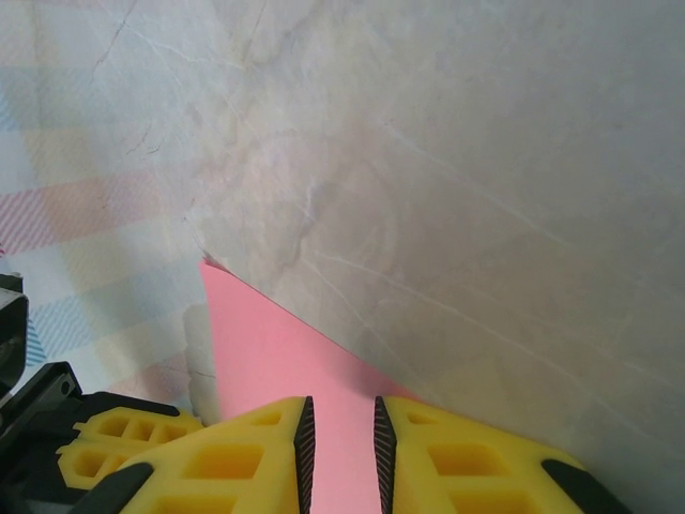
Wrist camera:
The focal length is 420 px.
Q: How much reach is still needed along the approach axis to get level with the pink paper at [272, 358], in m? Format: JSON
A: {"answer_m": 0.029}
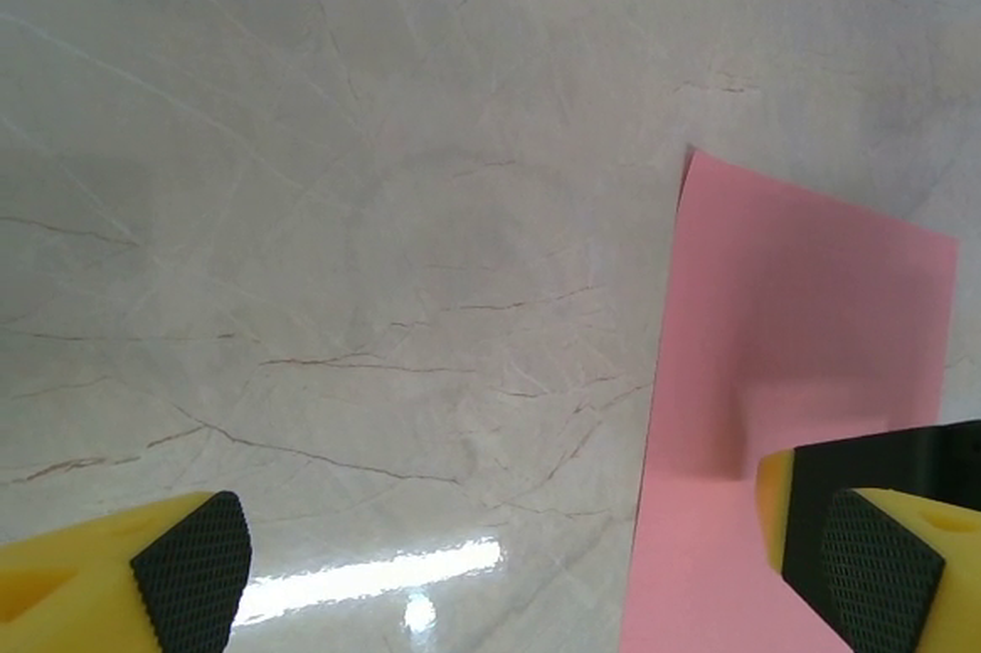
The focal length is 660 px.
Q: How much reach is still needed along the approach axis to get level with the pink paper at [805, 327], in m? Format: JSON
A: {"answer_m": 0.137}
